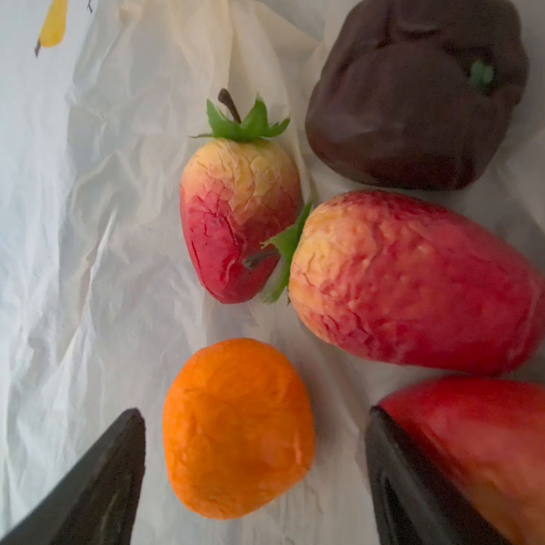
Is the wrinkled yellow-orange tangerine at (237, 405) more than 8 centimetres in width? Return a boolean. False
